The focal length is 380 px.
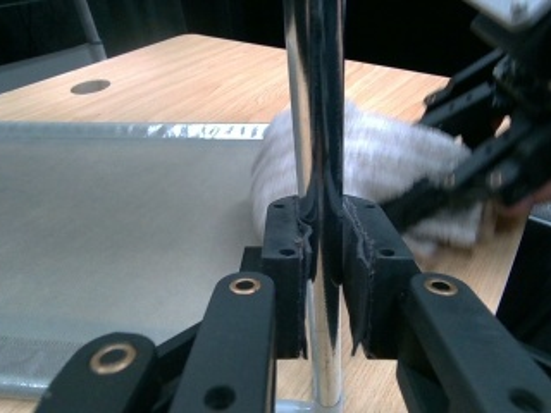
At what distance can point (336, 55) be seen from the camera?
0.077 metres

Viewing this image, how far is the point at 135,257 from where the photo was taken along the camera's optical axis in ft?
0.813

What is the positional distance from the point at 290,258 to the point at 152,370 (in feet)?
0.111

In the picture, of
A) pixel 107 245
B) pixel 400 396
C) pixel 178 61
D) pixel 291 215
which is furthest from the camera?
pixel 178 61

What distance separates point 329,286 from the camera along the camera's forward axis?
0.097 m

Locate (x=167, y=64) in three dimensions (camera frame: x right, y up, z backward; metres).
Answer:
(-0.159, 0.210, -0.556)

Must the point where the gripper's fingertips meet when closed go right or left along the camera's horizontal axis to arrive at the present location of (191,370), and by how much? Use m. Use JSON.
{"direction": "left", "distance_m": 0.024}

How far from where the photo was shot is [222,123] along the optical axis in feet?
1.294

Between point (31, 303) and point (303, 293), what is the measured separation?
0.685 ft

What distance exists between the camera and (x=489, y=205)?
19.8 cm

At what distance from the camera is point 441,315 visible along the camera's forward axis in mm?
63

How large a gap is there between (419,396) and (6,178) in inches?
14.94

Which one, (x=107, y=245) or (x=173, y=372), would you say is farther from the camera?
(x=107, y=245)

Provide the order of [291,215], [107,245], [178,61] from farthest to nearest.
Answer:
[178,61] → [107,245] → [291,215]

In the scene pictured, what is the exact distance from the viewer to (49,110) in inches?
17.47

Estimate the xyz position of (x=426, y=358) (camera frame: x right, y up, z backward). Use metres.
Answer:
(0.028, -0.028, -0.067)

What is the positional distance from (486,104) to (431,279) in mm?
172

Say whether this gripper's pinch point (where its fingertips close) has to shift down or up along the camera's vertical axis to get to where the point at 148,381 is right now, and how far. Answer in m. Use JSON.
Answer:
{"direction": "down", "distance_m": 0.019}

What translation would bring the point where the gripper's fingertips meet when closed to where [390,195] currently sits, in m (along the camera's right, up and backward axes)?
(0.051, 0.014, -0.093)

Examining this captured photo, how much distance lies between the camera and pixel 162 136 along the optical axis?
0.377 meters

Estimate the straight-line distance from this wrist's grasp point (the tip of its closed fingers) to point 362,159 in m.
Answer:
0.103

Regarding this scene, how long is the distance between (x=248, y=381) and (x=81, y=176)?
32.7 cm

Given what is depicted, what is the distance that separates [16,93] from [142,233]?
1.235 ft

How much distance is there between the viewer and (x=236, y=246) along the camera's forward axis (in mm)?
250

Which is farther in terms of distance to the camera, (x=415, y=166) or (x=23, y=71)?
(x=23, y=71)

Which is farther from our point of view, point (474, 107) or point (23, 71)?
point (23, 71)

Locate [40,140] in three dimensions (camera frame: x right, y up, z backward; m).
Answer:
(-0.240, 0.068, -0.387)
